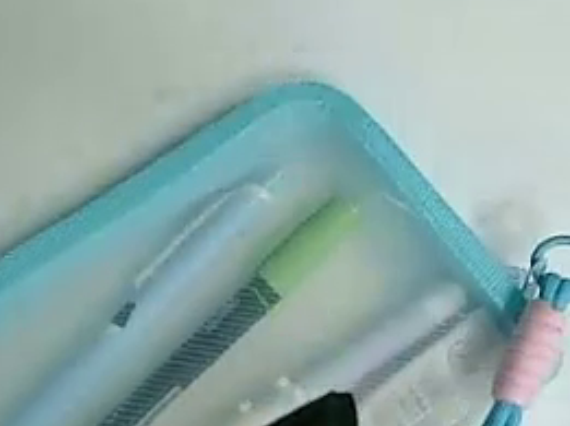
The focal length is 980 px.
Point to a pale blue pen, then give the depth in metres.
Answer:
[116, 365], 0.313 metres

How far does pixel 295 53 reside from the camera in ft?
1.151

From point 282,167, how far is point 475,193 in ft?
0.222

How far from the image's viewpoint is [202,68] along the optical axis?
0.346 m

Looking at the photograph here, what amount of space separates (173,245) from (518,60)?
0.469 feet

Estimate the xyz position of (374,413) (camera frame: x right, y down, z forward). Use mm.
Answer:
(29, 65, 315)

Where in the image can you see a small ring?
[562, 267]

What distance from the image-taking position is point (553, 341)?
0.319 m

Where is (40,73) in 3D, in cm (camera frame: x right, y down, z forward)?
(-7.8, -4.5, 34.1)

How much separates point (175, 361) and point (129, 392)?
0.055 feet

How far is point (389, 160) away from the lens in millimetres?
341

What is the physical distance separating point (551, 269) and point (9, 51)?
0.195 m

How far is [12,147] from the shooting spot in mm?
332

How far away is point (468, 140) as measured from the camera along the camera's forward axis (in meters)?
0.347

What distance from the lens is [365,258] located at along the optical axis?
1.082 feet

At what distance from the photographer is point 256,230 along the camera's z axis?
0.328 metres

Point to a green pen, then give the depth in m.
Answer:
[226, 330], 0.320 m
